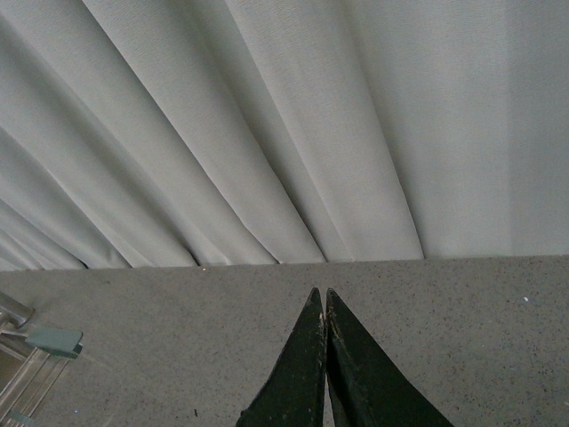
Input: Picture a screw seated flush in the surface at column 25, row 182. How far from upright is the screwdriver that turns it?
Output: approx. 81°
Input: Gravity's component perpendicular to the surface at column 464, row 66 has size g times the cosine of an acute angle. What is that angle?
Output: approx. 90°
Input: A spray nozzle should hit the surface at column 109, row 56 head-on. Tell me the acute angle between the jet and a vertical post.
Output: approx. 84°
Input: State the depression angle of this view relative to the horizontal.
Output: approx. 36°
